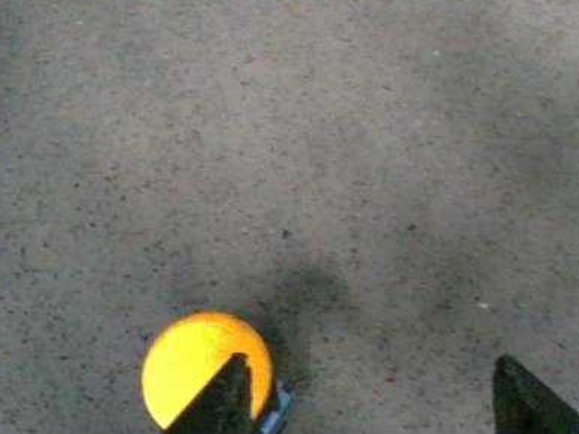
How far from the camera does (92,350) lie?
260 mm

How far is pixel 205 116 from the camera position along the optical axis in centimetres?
30.6

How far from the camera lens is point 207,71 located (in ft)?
1.041

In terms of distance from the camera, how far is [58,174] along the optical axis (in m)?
0.303

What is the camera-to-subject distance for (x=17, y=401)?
0.836 ft

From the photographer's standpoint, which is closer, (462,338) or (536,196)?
(462,338)

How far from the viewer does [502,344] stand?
235 mm

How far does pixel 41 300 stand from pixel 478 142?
0.212 meters

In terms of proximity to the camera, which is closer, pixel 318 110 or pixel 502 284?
pixel 502 284

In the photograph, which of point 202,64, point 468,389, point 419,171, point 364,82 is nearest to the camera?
point 468,389

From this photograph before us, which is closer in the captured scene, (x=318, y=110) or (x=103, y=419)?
(x=103, y=419)

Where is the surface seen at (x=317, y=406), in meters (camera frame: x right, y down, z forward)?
(0.011, 0.073, 0.230)

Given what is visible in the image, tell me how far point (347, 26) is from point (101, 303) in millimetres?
184

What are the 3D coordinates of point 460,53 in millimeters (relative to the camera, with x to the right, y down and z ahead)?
(87, -83, 302)

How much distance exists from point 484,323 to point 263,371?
0.109 meters

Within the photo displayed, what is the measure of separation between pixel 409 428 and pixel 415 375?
0.067ft

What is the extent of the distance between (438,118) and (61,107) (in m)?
0.194

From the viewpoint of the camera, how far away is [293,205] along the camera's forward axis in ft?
0.888

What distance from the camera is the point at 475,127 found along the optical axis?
282 millimetres

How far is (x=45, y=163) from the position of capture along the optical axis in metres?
0.307

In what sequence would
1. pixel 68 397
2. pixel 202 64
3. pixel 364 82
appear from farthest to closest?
pixel 202 64
pixel 364 82
pixel 68 397

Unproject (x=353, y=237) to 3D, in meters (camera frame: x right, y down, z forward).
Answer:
(0.028, 0.009, 0.261)

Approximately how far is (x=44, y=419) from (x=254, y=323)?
9.5 cm
